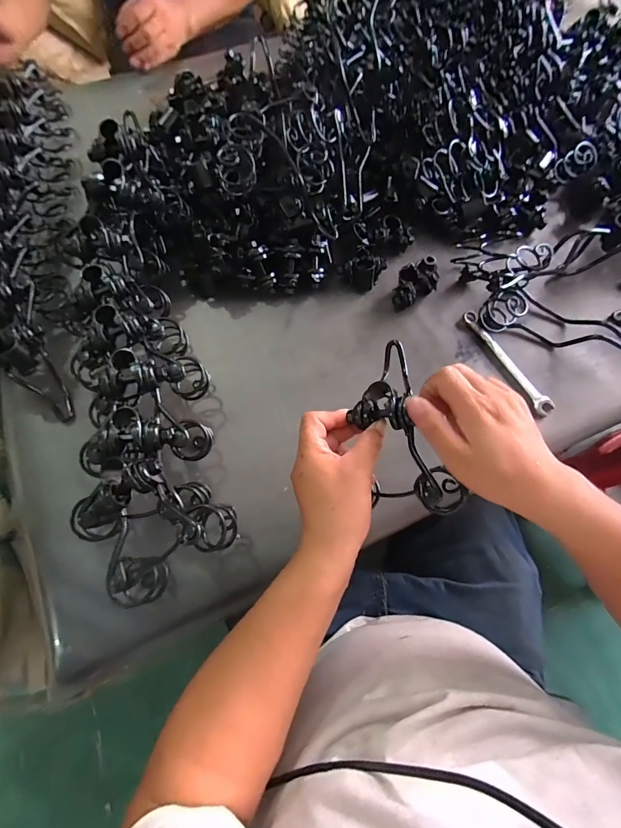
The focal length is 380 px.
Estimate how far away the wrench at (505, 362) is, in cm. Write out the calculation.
Opposite edges: (462, 315), (549, 413)
Actual size across the view: about 17.1 cm
Size in the image = sqrt((549 - 462)^2 + (413 - 315)^2) = 131 px
Distance = focal length * actual size / size in the image = 380 * 17.1 / 131 = 49.6 cm
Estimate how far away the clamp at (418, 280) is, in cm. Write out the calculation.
Opposite edges: (391, 298), (437, 267)
Actual size across the view: about 7.7 cm
Size in the image = sqrt((437 - 391)^2 + (298 - 267)^2) = 55 px
Distance = focal length * actual size / size in the image = 380 * 7.7 / 55 = 53.2 cm
